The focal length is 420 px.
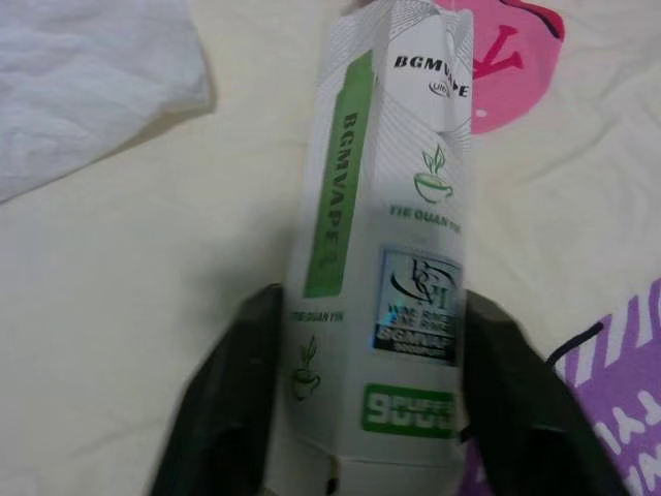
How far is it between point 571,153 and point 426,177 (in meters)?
0.07

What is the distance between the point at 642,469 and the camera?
0.11 meters

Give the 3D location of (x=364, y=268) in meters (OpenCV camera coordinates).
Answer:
(0.005, 0.005, 0.089)

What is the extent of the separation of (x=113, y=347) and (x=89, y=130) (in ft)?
0.18

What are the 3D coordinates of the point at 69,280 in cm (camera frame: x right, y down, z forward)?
(-6.9, 0.9, 10.1)

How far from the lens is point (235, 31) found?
0.12 m

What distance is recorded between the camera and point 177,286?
104 mm

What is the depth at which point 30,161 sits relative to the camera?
3.99 inches

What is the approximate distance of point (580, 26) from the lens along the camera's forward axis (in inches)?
6.16

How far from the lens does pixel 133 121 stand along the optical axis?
0.11 meters

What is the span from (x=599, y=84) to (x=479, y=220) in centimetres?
7.7

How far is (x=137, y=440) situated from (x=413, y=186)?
0.293 ft

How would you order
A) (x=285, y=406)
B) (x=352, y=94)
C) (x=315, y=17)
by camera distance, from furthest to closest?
1. (x=315, y=17)
2. (x=352, y=94)
3. (x=285, y=406)

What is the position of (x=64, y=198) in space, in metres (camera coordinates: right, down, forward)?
(-0.073, -0.012, 0.105)

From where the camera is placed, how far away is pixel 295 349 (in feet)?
0.31

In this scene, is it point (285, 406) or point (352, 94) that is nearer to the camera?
point (285, 406)

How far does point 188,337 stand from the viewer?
0.330 ft

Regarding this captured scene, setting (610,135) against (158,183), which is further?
(610,135)

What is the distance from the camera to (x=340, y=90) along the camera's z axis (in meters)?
0.12

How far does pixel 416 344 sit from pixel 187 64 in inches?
3.55

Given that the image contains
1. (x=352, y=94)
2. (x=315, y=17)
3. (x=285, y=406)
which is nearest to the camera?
(x=285, y=406)
